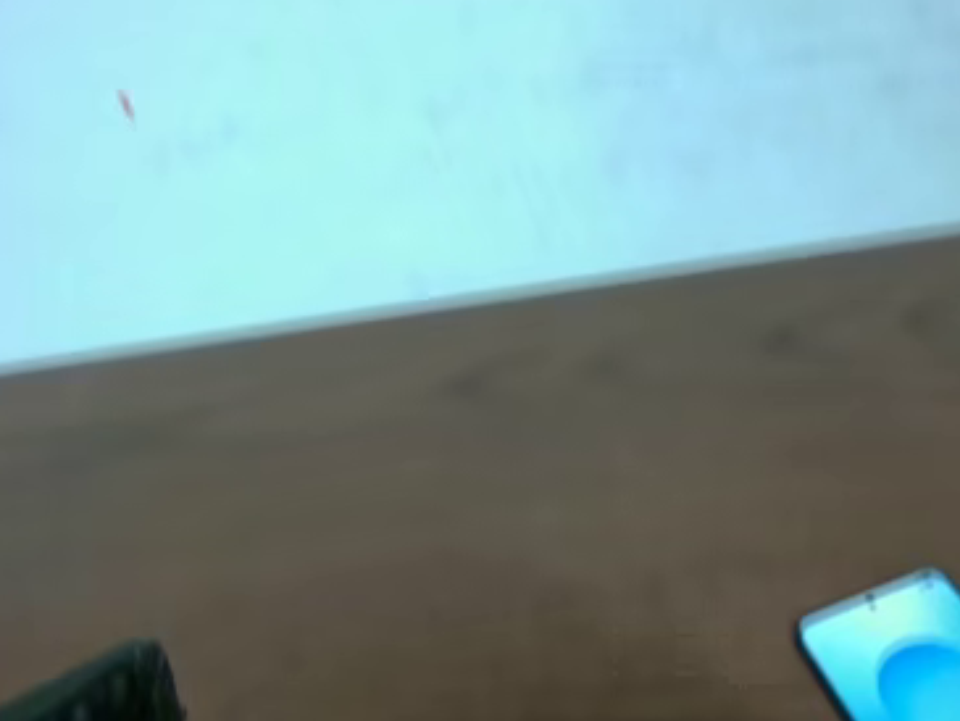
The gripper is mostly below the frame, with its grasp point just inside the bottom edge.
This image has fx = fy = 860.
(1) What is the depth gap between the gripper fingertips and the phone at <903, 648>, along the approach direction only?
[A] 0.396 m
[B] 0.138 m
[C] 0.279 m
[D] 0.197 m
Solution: [D] 0.197 m
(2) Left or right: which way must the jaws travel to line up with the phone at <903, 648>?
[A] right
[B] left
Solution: [A] right
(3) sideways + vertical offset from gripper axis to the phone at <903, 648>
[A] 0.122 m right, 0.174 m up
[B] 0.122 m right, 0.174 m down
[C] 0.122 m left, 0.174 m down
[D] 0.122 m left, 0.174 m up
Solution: [B] 0.122 m right, 0.174 m down
